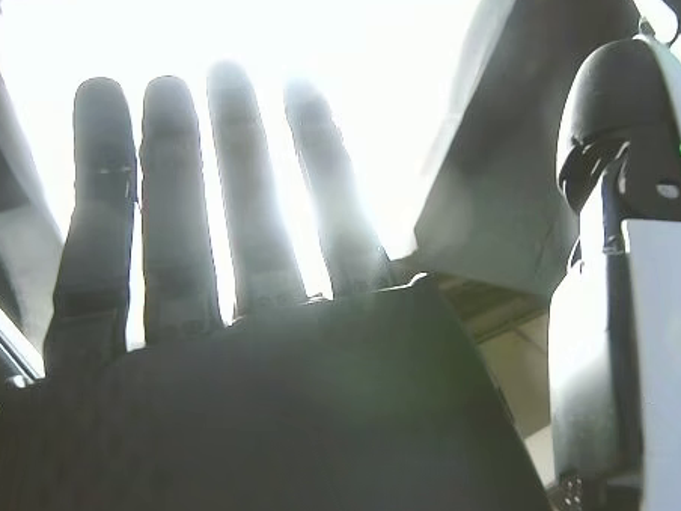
Query: I'd like the distance from the camera to point column 169, row 62.
Result: 17.2 inches.
Query: I'd like the distance from the camera to point column 478, row 48.
Result: 24.7 inches.
Query: I'd like the distance from the camera to point column 472, row 237.
Result: 37.4 inches.
